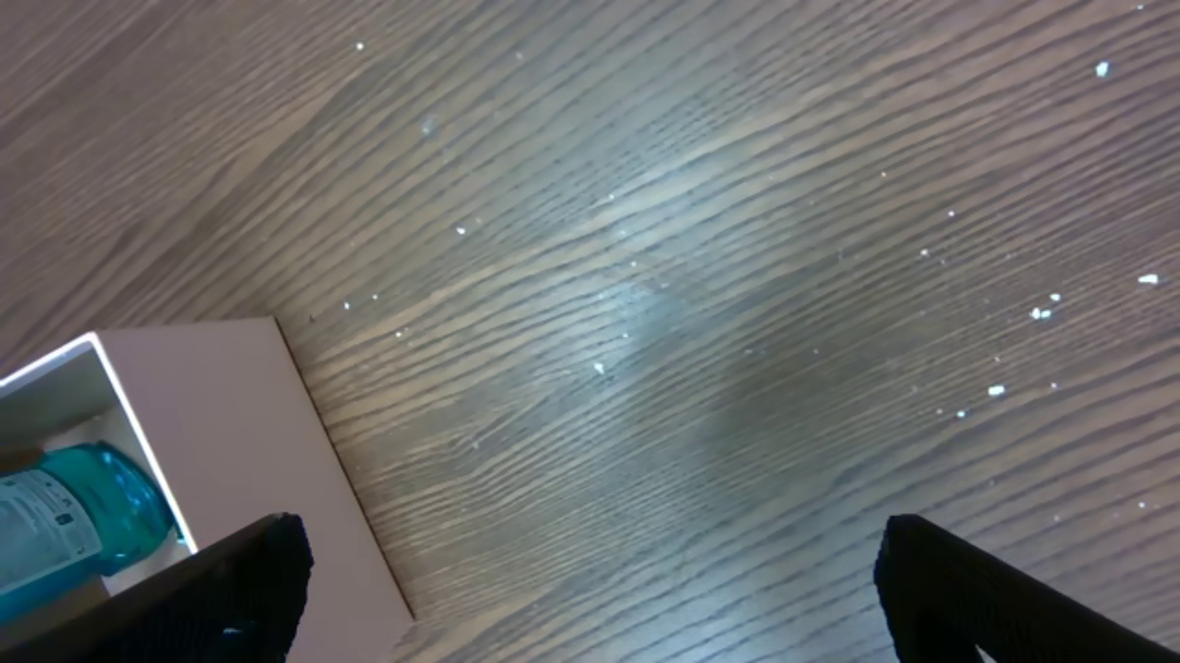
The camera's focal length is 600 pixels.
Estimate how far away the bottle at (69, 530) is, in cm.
31.7
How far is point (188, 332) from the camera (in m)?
0.273
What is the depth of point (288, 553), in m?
0.091
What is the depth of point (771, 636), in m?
0.292
